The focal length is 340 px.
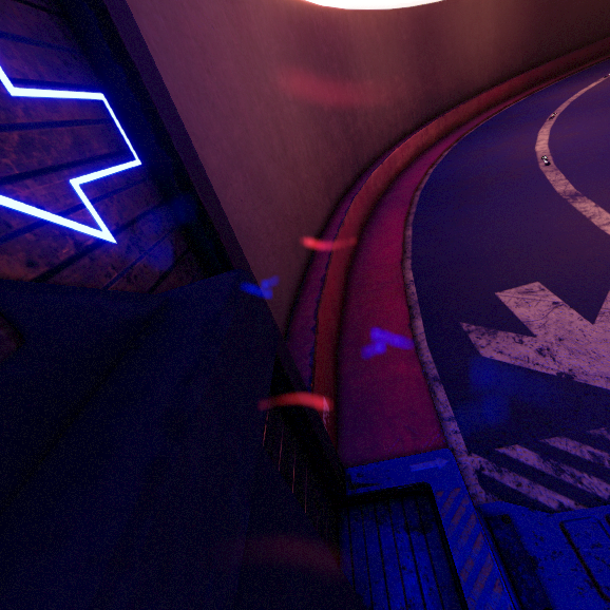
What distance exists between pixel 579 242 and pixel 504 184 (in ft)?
18.9

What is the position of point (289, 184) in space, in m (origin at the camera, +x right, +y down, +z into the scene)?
(-0.37, -3.03, 8.57)

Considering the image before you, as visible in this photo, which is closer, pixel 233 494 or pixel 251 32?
pixel 233 494

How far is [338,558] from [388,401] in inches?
99.0

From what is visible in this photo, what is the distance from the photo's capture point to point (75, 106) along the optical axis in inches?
72.5

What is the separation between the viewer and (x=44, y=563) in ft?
1.98

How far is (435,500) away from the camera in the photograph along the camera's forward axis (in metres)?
3.91

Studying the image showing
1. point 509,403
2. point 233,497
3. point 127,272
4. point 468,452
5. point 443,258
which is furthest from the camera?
point 443,258

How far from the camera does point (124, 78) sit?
213 cm

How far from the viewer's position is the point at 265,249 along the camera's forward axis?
6276 mm

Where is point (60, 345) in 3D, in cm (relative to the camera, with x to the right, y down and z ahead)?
(-74, 12, 104)

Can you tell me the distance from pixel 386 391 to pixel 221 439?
5.38 meters

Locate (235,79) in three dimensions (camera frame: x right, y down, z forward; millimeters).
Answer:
(-1308, -4300, 6585)

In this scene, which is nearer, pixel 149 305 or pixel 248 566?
pixel 149 305

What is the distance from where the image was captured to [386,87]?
1877cm

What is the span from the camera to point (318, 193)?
35.4 feet

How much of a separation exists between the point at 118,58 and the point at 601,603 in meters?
5.82

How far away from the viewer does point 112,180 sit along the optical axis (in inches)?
76.9

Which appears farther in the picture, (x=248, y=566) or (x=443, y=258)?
(x=443, y=258)

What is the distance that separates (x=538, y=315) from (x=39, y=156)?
760cm

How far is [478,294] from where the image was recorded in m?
7.62

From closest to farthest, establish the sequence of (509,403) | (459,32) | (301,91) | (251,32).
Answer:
(509,403), (251,32), (301,91), (459,32)

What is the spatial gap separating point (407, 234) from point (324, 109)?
18.3ft
